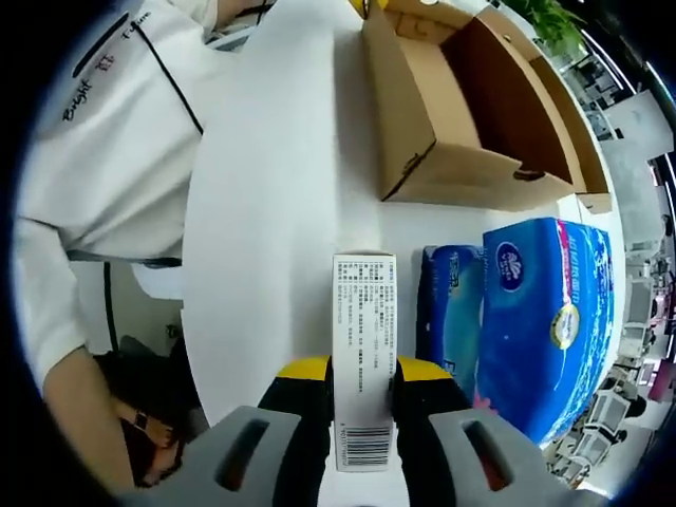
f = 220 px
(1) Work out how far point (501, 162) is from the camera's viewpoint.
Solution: 0.096 metres.
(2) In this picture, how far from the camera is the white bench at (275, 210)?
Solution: 0.162 metres.
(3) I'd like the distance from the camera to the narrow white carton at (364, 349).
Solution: 0.086 metres.
